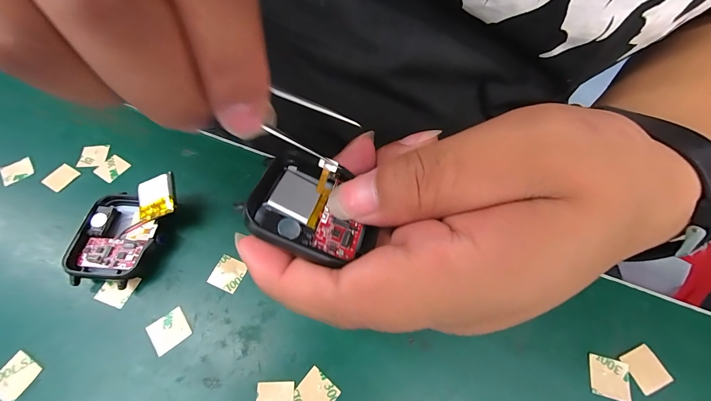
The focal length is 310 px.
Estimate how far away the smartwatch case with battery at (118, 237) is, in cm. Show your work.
Opposite edges: (171, 171), (71, 285)
Actual size ≈ 7.4 cm
Size in the image = √((171 - 71)² + (285 - 171)²) = 152 px
Distance from the camera = focal length · actual size / size in the image = 310 · 7.4 / 152 = 15.1 cm
